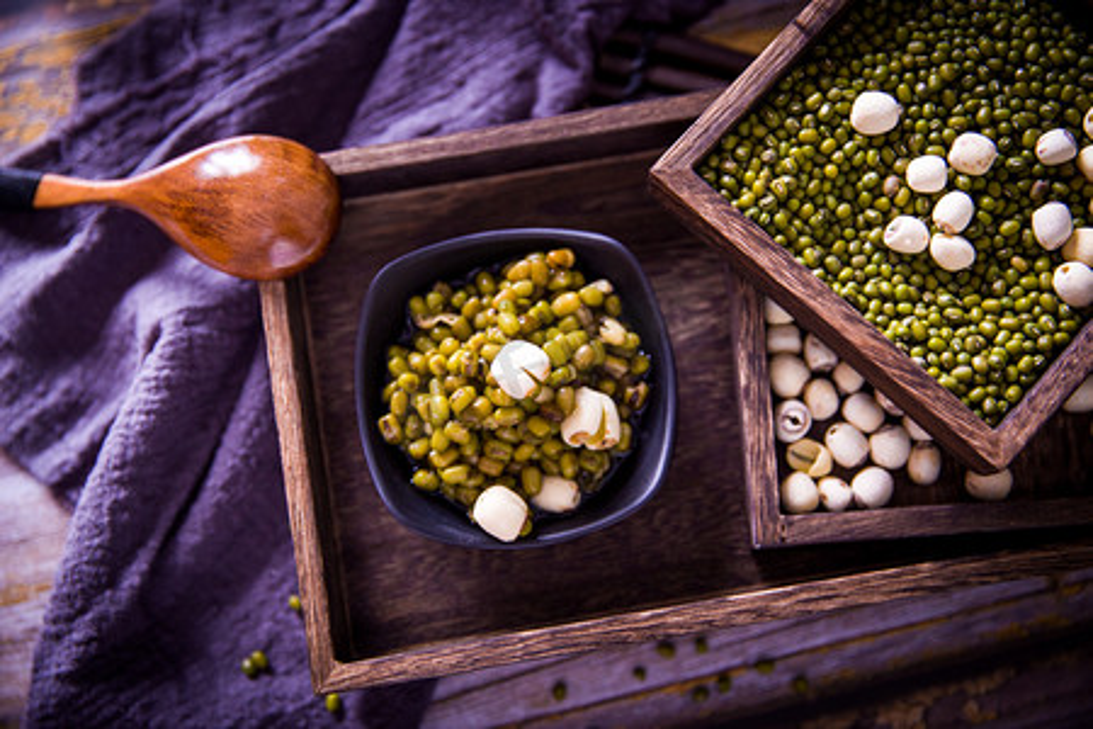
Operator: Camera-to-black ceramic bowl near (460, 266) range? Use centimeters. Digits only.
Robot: 27.3
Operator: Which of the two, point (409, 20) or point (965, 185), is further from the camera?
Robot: point (409, 20)
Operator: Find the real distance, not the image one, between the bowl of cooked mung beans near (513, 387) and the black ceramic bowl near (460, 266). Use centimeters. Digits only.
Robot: 5.2
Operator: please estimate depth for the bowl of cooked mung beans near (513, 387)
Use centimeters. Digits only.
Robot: 23.8
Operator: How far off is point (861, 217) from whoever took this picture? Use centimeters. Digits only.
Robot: 25.9
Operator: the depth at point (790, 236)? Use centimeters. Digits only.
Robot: 25.2
